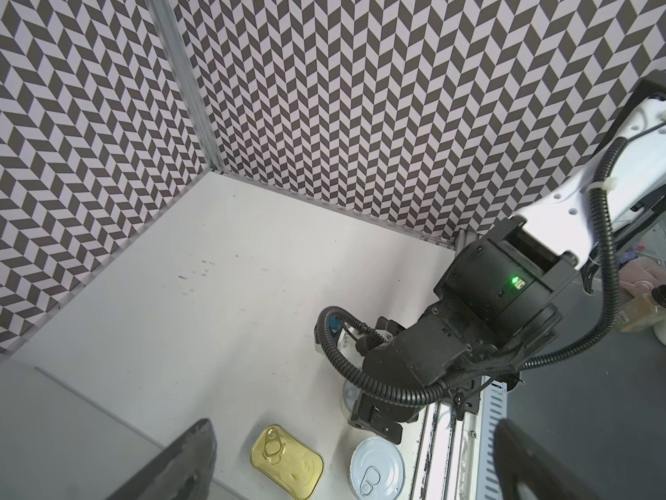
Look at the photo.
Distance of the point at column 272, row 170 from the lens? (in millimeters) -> 846 mm.
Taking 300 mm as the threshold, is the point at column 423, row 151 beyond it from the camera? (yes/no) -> Yes.
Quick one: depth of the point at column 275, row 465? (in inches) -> 14.2 in.
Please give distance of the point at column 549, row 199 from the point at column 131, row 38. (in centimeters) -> 77.7 cm.
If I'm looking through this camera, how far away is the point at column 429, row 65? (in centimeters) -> 51.8 cm.
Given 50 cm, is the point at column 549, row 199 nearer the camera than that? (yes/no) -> Yes.
